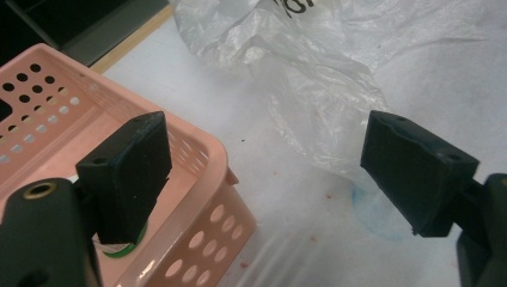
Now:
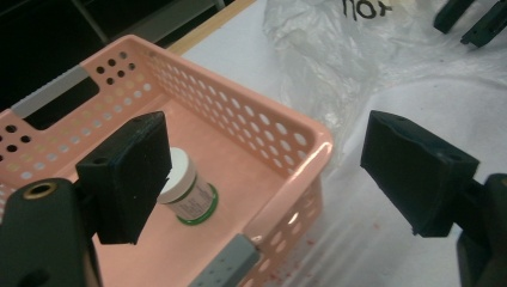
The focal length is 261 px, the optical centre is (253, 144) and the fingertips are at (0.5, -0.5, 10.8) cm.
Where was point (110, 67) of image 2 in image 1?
[21, 83]
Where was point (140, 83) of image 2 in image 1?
[65, 97]
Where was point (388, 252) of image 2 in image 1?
[324, 269]
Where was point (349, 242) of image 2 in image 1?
[285, 260]
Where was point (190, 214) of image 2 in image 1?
[112, 247]
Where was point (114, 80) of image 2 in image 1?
[29, 97]
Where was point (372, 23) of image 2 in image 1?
[307, 16]
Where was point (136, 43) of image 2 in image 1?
[49, 54]
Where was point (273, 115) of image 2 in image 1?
[178, 134]
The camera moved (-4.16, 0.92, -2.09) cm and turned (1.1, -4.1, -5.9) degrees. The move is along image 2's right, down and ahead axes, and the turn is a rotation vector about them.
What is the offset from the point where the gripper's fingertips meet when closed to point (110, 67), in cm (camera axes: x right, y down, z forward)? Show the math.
Same point in image 1: (21, 83)
Lens distortion: small
With the camera's turn undone = (21, 83) rotated by (-1.1, 4.1, 5.9) degrees = (60, 70)
Parallax in x = 60 - 110 = -50 px
Pixels from centre = 60 - 253 = -193 px
Depth = (focal length × move right - pixels from centre × move ahead) / parallax = (261 × (-4.16) - (-193) × (-2.09)) / (-50) = (-1085.76 - 403.37) / (-50) = -1489.13 / (-50) = 29.8 cm
Right of the camera ≈ -16.5 cm
Down from the camera ≈ -8.8 cm
From the fingertips = (right, down, depth) - fingertips = (-16.5, -8.8, 29.8) - (0.5, -0.5, 10.8) = (-17.0, -8.3, 19.0) cm
Would closing now pinch that exact spot? no
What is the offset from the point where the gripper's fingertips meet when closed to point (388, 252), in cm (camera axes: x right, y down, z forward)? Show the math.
Same point in image 1: (324, 269)
Lens distortion: small
With the camera's turn undone = (324, 269) rotated by (-1.1, 4.1, 5.9) degrees = (331, 286)
Parallax in x = 331 - 388 = -57 px
Pixels from centre = 331 - 253 = 78 px
Depth = (focal length × move right - pixels from centre × move ahead) / parallax = (261 × (-4.16) - 78 × (-2.09)) / (-57) = (-1085.76 - (-163.02)) / (-57) = -922.74 / (-57) = 16.2 cm
Right of the camera ≈ 8.4 cm
Down from the camera ≈ 6.9 cm
From the fingertips = (right, down, depth) - fingertips = (8.4, 6.9, 16.2) - (0.5, -0.5, 10.8) = (7.9, 7.4, 5.4) cm
Would closing now pinch that exact spot? no
